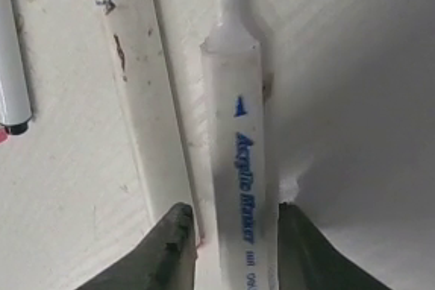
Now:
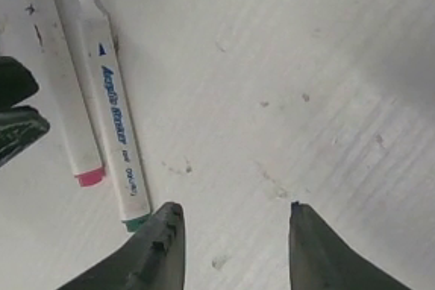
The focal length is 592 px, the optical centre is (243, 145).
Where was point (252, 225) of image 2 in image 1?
out of view
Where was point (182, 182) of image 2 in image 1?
out of view
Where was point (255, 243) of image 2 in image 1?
out of view
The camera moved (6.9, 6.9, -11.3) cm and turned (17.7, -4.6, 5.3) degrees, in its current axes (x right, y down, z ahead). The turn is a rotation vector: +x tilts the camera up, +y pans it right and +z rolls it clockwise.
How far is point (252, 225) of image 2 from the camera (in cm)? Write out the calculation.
In image 1: out of view, so can't triangulate
Estimated depth ≈ 23.6 cm
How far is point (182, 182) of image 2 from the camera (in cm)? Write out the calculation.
In image 1: out of view, so can't triangulate
Estimated depth ≈ 24.8 cm
